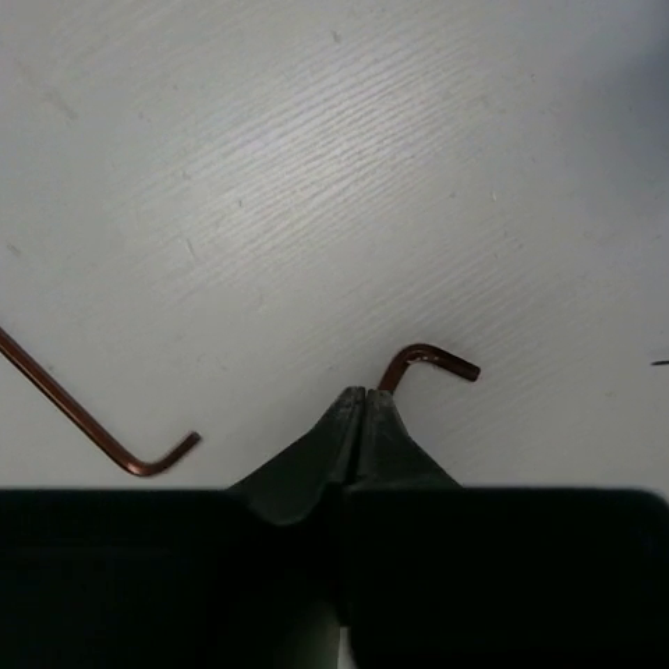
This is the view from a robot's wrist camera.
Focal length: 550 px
Input: Suppose the picture is rotated 270 degrees clockwise. Is the thin hex key near 63,403 then in the bottom or top half?
a. top b. bottom
Output: b.
Input: If the thin hex key near 63,403 is the target, which direction of camera turn would worsen the aim, right or left?
a. right b. left
Output: a.
